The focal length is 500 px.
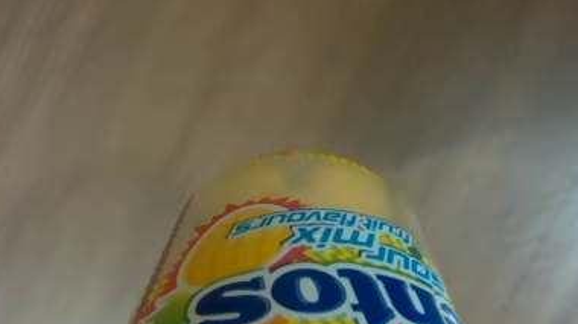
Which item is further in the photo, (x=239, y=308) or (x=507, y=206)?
(x=507, y=206)

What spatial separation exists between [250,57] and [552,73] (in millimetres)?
114

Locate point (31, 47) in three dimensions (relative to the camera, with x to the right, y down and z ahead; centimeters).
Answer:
(-10.1, -4.5, 19.6)

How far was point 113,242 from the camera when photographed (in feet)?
0.62

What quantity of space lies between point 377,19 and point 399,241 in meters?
0.13

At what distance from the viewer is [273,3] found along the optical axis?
192mm

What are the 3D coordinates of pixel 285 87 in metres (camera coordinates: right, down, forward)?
(-0.001, -0.028, 0.190)

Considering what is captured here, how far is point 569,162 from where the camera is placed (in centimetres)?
18.2

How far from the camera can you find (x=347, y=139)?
0.19m

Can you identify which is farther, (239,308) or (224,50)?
(224,50)

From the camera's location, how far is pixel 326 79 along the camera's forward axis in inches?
7.44

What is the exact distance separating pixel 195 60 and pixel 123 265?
0.275 feet

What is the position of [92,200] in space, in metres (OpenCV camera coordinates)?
(-0.076, 0.015, 0.191)

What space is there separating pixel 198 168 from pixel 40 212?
0.213ft

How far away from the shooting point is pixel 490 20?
187 millimetres

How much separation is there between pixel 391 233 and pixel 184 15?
144mm

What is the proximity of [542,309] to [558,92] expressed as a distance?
0.08 meters

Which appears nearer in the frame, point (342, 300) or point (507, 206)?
point (342, 300)

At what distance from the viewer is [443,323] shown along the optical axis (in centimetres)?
6.8

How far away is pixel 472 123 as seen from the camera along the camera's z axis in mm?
185

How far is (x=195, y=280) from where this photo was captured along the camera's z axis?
2.74 inches
